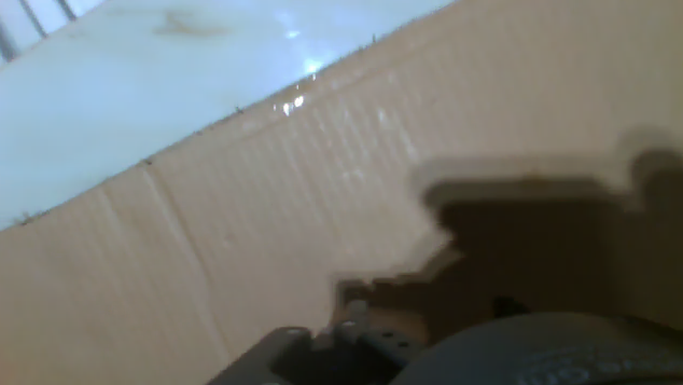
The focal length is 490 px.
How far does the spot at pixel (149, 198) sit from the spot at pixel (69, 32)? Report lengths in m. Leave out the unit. 0.104
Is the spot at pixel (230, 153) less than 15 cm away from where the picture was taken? No.
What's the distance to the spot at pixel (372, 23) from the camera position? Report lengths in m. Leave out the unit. 0.268
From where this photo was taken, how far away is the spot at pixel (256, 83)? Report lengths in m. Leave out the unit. 0.276
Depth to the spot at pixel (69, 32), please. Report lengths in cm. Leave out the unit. 28.1
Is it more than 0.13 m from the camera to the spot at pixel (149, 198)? Yes.
